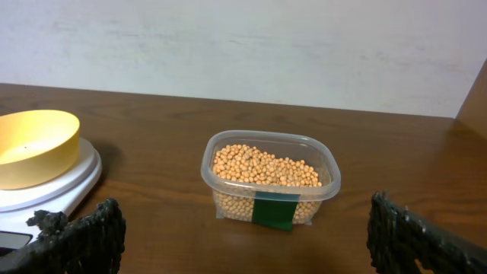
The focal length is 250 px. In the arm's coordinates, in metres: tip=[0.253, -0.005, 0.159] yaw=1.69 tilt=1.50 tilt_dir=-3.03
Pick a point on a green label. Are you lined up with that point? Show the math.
Green label: at (275, 211)
Spot straight below the gripper: below the image
Error right in the image ≈ 0.044 m
Error up in the image ≈ 0.134 m
Image right, in the arm's axes = (cos(yaw), sin(yaw)) = (cos(1.69), sin(1.69)) = (-0.119, 0.993)
Image up, in the arm's axes = (-sin(yaw), cos(yaw)) = (-0.993, -0.119)
Move = error right × image right + error up × image up = 0.044 × (-0.119, 0.993) + 0.134 × (-0.993, -0.119) = (-0.138, 0.028) m
Goal = tip + move = (0.253, -0.005) + (-0.138, 0.028) = (0.115, 0.023) m
Length of the move = √((-0.138)² + 0.028²) = 0.141 m
Lined up (within 0.02 m)? 0.141 ≥ 0.02, so no
